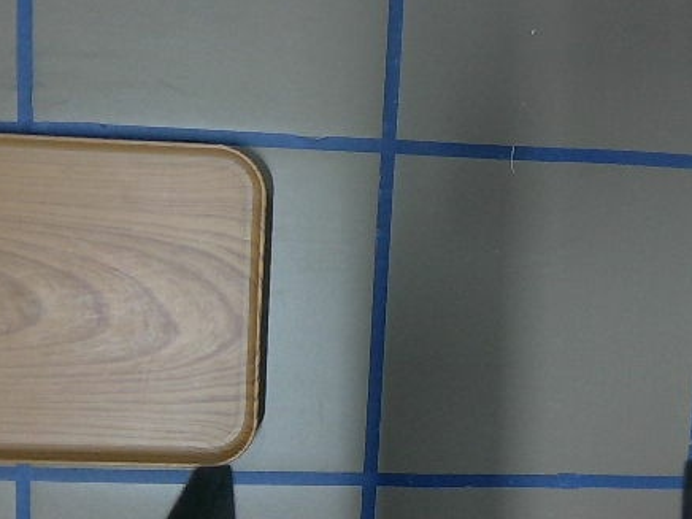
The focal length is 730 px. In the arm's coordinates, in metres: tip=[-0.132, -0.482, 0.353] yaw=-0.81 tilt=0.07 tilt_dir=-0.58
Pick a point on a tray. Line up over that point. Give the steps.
Tray: at (76, 281)
Going straight down, the gripper lands at: (377, 253)
Offset right in the image: about -0.205 m
Offset up in the image: about -0.016 m
Image right, in the arm's axes = (cos(yaw), sin(yaw)) = (cos(-0.81), sin(-0.81)) = (0.689, -0.724)
Image up, in the arm's axes = (-sin(yaw), cos(yaw)) = (0.724, 0.689)
Move = offset right * image right + offset up * image up = -0.205 * (0.689, -0.724) + (-0.016) * (0.724, 0.689) = (-0.153, 0.137) m
Goal = tip + move = (-0.132, -0.482) + (-0.153, 0.137) = (-0.285, -0.345) m
Distance to move = sqrt((-0.153)^2 + 0.137^2) = 0.205 m
Lined up before the move (within 0.02 m)? 0.205 >= 0.02, so no
